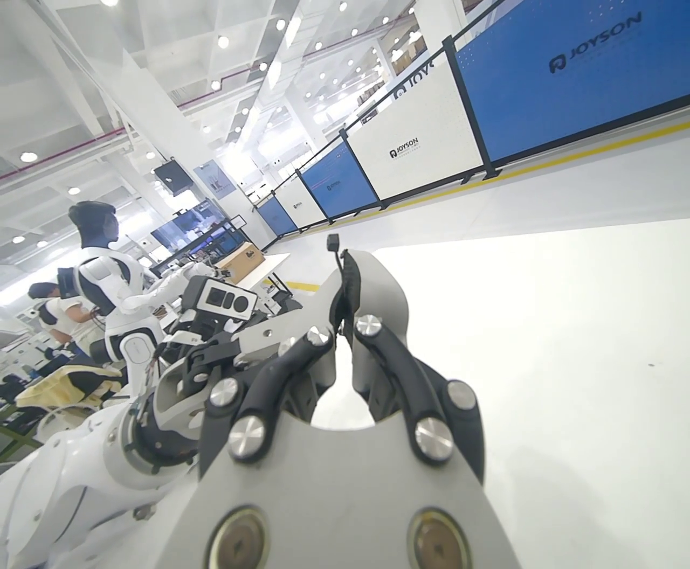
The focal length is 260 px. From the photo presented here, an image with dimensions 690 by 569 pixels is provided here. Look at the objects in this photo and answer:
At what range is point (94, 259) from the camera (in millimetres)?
1235

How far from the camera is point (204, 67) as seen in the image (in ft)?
15.724

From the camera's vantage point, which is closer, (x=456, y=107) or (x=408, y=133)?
(x=456, y=107)

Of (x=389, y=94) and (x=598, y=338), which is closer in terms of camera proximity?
(x=598, y=338)

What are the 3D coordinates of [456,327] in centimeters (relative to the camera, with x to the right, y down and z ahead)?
(15.9, 8.0, 35.6)

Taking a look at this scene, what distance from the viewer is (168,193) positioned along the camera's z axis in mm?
4872

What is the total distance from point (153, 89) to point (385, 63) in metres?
4.377

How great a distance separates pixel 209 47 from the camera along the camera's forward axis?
4.569 m

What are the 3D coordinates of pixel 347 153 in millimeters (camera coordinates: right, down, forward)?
(9, -1437, 2924)

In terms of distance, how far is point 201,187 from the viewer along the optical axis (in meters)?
4.553

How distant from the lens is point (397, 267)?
0.590m

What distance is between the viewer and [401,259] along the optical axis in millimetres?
604

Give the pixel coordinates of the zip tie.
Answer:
(332, 241)

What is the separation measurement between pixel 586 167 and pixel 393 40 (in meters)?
5.514

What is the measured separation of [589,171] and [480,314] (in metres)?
1.842

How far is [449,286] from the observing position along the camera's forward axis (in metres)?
0.431

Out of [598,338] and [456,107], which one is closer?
[598,338]

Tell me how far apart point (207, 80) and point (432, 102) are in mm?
5458
